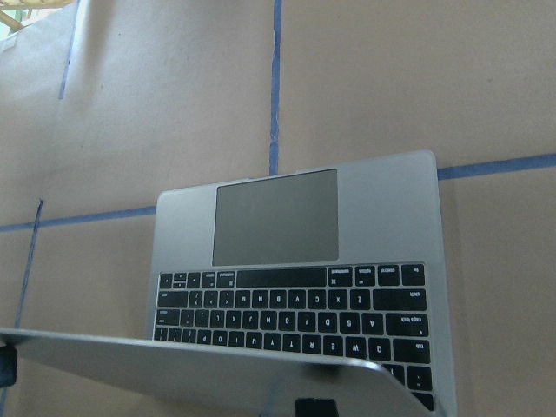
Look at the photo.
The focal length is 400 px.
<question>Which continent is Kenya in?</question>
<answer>Africa.</answer>
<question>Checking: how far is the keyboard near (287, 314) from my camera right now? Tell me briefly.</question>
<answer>Depth: 355 mm.</answer>
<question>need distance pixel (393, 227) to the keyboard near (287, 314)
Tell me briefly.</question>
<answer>I get 119 mm.</answer>
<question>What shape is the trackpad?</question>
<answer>Rectangular.</answer>
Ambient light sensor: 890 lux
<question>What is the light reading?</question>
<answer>The ambient light sensor reads 890 lux.</answer>
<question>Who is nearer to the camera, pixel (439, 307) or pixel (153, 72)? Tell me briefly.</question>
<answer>It looks like pixel (439, 307) is nearer.</answer>
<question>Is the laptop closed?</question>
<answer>No, it's open.</answer>
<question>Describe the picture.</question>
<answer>An open silver laptop with black keys sits on a tan surface marked with blue lines.</answer>
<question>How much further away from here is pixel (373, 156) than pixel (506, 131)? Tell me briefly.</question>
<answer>Roughly 48 mm.</answer>
